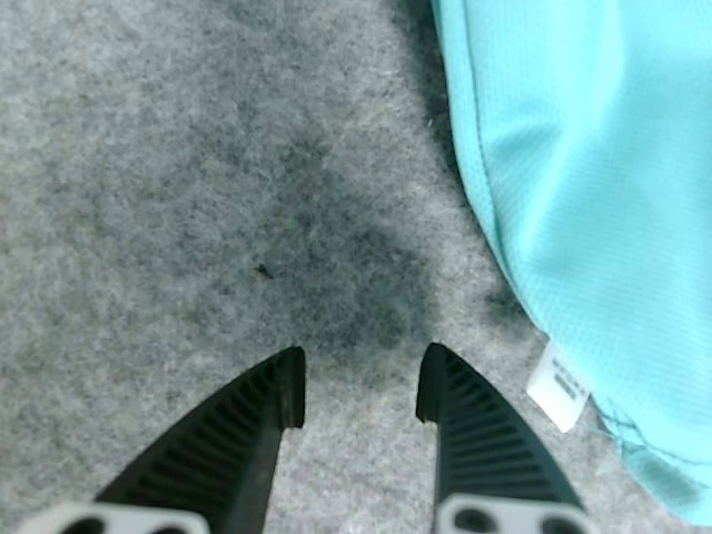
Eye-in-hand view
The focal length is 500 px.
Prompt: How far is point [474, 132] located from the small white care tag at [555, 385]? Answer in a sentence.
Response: distance from point [474, 132] to the small white care tag at [555, 385] is roughly 0.072 m

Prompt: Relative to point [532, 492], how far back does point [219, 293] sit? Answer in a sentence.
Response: Relative to point [532, 492], point [219, 293] is further back by 0.053 m.

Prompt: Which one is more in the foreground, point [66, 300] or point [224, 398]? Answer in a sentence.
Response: Checking point [66, 300] against point [224, 398], the one with less depth is point [224, 398].

